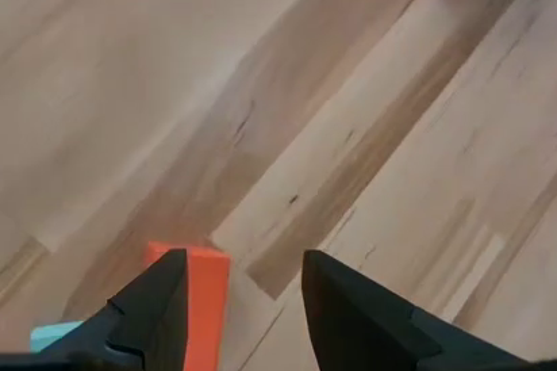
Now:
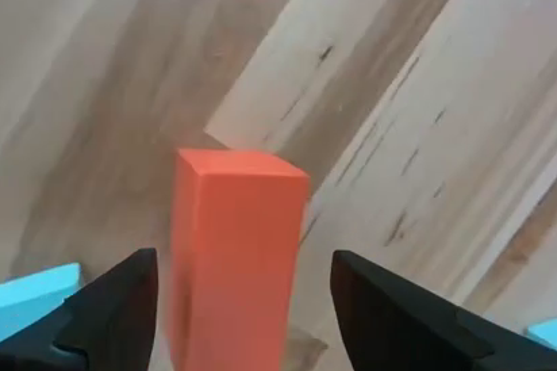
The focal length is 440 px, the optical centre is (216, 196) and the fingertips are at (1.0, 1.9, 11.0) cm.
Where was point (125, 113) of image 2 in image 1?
[160, 218]
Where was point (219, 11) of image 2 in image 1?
[228, 165]
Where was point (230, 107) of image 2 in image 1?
[228, 225]
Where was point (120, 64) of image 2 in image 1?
[163, 188]
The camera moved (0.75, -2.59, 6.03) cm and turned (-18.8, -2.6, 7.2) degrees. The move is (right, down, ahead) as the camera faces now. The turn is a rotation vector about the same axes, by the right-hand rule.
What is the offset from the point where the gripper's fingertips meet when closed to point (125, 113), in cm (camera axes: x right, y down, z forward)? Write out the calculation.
Match in image 1: (160, 218)
Lens distortion: small
Without the rotation = (160, 218) rotated by (18.8, 2.6, -7.2) degrees = (173, 77)
Disparity in x = 173 - 125 = 48 px
Pixels from centre = 173 - 216 = -43 px
Depth = (focal length · move right - pixels from centre · move ahead) / disparity = (440 · 0.75 - (-43) · 6.03) / 48 = (330 - (-259.29)) / 48 = 589.29 / 48 = 12.3 cm
Right of the camera = (x - centre x) · depth / focal length = (125 - 216) · 12.3 / 440 = -2.5 cm
Down from the camera = (y - centre y) · depth / focal length = (113 - 196) · 12.3 / 440 = -2.3 cm
Offset = (right, down, depth) - fingertips = (-2.5, -2.3, 12.3) - (1.0, 1.9, 11.0) = (-3.5, -4.2, 1.3) cm
Between the fingers? no
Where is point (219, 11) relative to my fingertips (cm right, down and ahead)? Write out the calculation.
Match in image 1: (228, 165)
Lens distortion: small
Without the rotation = (228, 165) rotated by (18.8, 2.6, -7.2) degrees = (236, 8)
Disparity in x = 236 - 219 = 17 px
Pixels from centre = 236 - 216 = 20 px
Depth = (focal length · move right - pixels from centre · move ahead) / disparity = (440 · 0.75 - 20 · 6.03) / 17 = (330 - 120.6) / 17 = 209.4 / 17 = 12.3 cm
Right of the camera = (x - centre x) · depth / focal length = (219 - 216) · 12.3 / 440 = 0.1 cm
Down from the camera = (y - centre y) · depth / focal length = (11 - 196) · 12.3 / 440 = -5.2 cm
Offset = (right, down, depth) - fingertips = (0.1, -5.2, 12.3) - (1.0, 1.9, 11.0) = (-0.9, -7.1, 1.3) cm
Between the fingers? no
